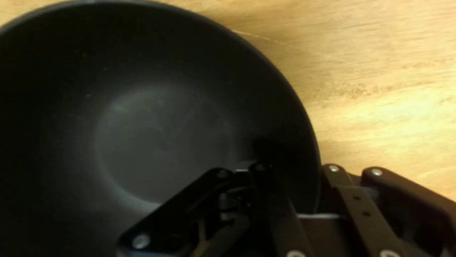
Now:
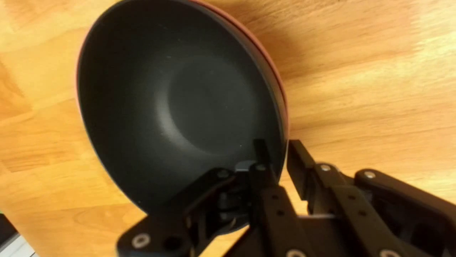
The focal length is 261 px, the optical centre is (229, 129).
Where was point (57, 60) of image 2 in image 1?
out of view
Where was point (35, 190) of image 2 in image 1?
out of view
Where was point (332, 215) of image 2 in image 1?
on the gripper
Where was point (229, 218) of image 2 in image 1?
on the gripper
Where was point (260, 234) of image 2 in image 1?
on the gripper
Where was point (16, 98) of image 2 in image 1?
out of view
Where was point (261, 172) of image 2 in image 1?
on the gripper
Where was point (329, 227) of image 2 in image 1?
on the gripper
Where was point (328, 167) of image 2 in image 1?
on the gripper
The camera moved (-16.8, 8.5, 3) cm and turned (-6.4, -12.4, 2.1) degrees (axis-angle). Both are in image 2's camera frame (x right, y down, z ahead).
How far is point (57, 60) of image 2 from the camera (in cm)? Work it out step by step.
Match in image 1: out of view, so can't triangulate
Estimated depth ≈ 28.2 cm
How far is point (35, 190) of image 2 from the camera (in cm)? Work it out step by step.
Match in image 1: out of view, so can't triangulate
Estimated depth ≈ 41.0 cm
